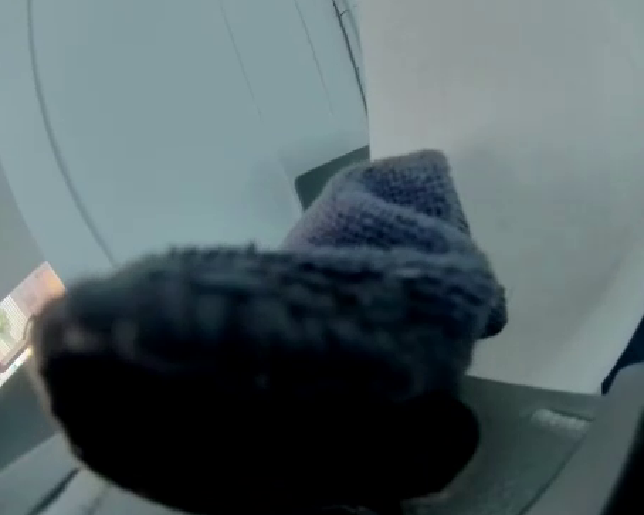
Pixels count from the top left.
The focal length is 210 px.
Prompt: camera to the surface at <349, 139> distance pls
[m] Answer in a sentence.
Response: The distance between the lens and the surface at <349, 139> is 0.777 metres.

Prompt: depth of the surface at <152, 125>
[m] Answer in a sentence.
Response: The surface at <152, 125> lies at roughly 0.329 metres from the camera.

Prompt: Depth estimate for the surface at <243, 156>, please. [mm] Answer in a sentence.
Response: The distance between the lens and the surface at <243, 156> is 495 millimetres.

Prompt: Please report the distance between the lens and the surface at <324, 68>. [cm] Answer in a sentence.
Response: The z-distance from the camera to the surface at <324, 68> is 62.2 centimetres.

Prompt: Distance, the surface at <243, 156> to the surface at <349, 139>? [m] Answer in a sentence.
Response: The actual distance between the surface at <243, 156> and the surface at <349, 139> is close to 0.470 metres.

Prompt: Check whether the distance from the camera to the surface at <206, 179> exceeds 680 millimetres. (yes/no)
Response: No

